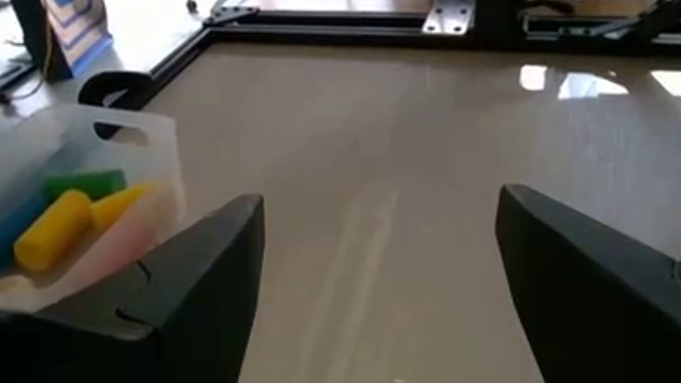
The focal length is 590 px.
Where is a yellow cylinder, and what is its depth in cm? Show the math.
Pixel: (53, 235)
Edge pixels: (23, 266), (87, 198)
Apparent size = sqrt((87 - 23)^2 + (266 - 198)^2) = 93 px
Real size ≈ 6.4 cm
Depth = focal length * real size / apparent size = 590 * 6.4 / 93 = 40.6 cm
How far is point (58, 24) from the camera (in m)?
2.796
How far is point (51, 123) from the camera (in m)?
0.482
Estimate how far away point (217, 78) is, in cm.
67.6
